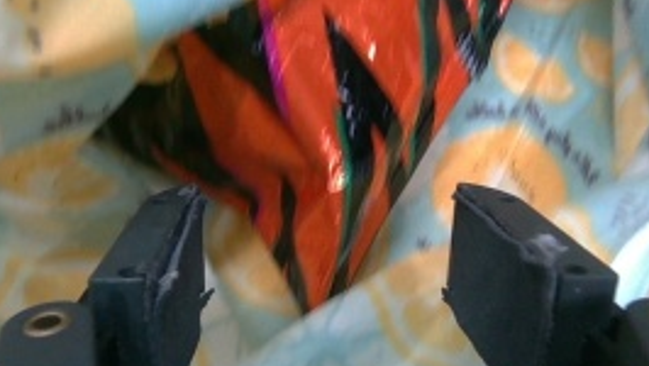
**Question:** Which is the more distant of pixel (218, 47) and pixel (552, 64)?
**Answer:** pixel (552, 64)

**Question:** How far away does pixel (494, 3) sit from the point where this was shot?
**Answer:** 15.0 cm

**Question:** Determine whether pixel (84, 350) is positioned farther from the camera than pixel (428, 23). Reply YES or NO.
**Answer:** NO

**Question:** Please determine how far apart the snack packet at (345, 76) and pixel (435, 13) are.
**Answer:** 3.1 cm

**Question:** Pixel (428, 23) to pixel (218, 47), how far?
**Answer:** 5.3 cm

